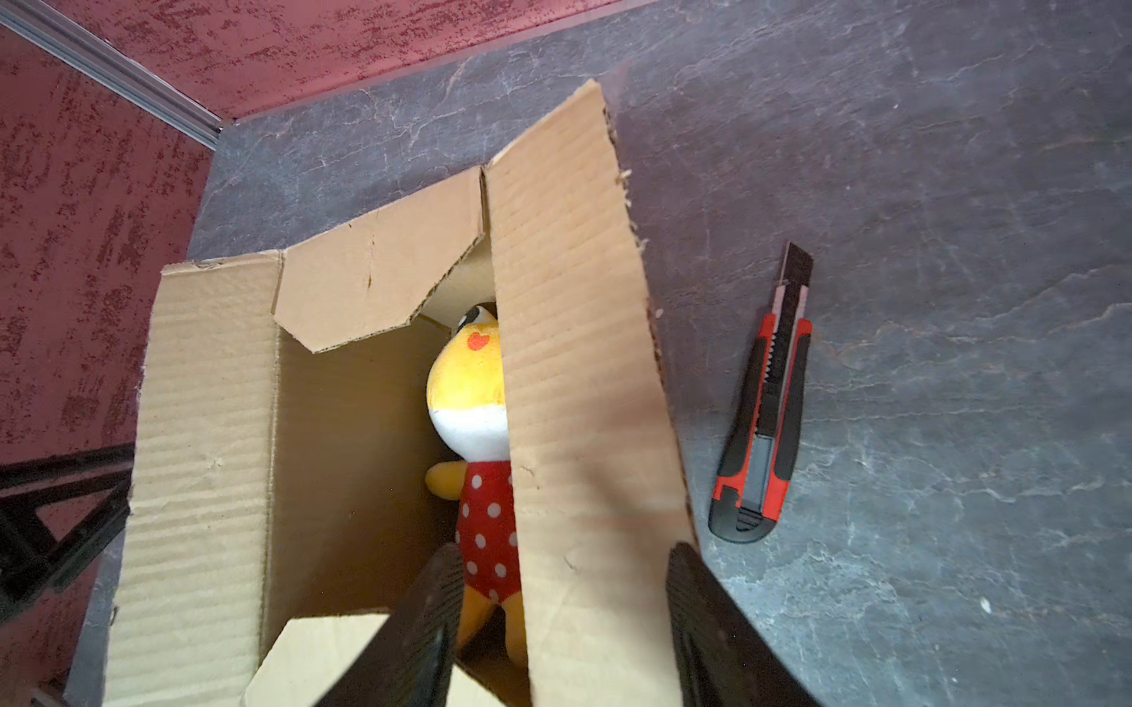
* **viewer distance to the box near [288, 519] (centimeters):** 18.6
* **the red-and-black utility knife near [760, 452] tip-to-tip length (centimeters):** 16.9
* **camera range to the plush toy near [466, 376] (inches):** 8.8
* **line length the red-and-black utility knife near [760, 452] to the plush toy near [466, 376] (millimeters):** 187
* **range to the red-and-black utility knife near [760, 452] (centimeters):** 25.1
